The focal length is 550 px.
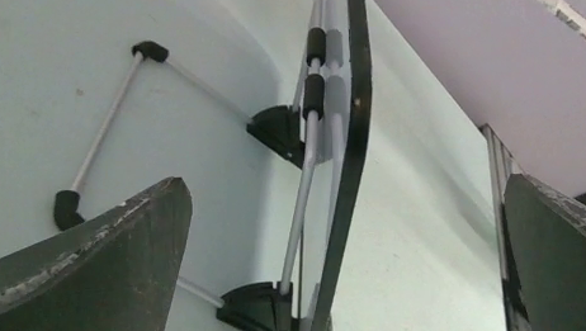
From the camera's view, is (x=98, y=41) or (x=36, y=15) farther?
(x=98, y=41)

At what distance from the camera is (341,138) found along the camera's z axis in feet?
0.536

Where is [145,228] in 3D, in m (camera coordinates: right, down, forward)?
(-0.031, 0.013, 0.120)

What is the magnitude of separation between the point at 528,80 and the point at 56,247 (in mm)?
906

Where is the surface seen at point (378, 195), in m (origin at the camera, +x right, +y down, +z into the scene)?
(0.083, 0.028, 0.520)

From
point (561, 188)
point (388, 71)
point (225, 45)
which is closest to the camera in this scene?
point (225, 45)

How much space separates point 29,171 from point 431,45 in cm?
73.5

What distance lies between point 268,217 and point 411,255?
0.183 m

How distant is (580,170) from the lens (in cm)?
94.8

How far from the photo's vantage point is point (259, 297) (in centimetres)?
30.8

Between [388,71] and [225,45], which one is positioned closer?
[225,45]

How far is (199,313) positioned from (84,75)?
15.1 centimetres

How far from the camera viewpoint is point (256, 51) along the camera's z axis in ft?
1.586

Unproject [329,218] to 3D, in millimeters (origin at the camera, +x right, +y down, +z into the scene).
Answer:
(12, 17, 182)

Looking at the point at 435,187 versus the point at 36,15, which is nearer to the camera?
the point at 36,15

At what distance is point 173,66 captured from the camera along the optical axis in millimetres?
388

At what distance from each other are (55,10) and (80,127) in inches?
3.21

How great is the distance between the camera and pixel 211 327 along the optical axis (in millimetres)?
307

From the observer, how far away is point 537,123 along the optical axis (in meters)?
0.918

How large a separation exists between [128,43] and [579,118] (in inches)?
31.53

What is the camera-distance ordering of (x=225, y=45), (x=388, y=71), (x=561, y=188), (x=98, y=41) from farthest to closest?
(x=561, y=188) → (x=388, y=71) → (x=225, y=45) → (x=98, y=41)

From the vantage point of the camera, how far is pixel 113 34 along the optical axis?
1.185 feet

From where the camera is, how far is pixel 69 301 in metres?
0.091
